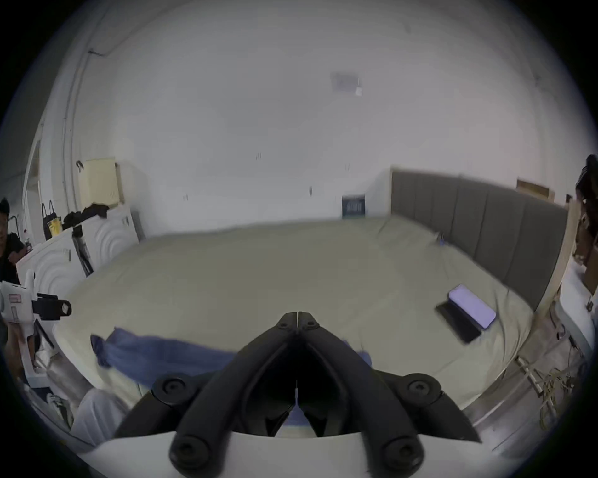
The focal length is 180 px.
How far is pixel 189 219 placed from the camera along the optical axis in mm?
1279

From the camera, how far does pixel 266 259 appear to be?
70.0 cm

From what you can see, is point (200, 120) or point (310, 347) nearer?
point (310, 347)

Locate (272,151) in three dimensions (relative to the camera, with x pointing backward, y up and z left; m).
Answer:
(-1.122, 0.599, 0.183)

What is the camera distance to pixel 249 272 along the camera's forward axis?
2.029 ft

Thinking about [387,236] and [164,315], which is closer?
[164,315]

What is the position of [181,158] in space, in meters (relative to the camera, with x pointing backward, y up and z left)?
(-1.102, 0.622, 0.906)

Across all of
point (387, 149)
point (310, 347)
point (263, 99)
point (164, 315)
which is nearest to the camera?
point (310, 347)

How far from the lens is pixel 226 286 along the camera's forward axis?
544mm

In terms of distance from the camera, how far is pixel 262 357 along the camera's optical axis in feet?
0.208

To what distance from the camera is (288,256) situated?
28.06 inches

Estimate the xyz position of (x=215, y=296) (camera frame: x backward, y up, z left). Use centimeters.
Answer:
(-49.5, -17.9, 25.7)

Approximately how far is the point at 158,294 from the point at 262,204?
0.917 m

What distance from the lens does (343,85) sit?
93.3 cm

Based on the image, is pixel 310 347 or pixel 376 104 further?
pixel 376 104

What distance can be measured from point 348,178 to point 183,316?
1224 mm

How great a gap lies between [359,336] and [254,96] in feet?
4.696

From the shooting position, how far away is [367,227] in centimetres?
92.1

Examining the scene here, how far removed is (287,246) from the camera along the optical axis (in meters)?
0.793

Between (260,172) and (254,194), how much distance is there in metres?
0.160

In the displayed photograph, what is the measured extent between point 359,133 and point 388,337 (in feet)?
4.077

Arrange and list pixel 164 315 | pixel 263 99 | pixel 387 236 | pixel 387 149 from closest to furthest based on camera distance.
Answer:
pixel 164 315 → pixel 387 236 → pixel 263 99 → pixel 387 149

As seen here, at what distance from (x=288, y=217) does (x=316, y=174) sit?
1.205 ft
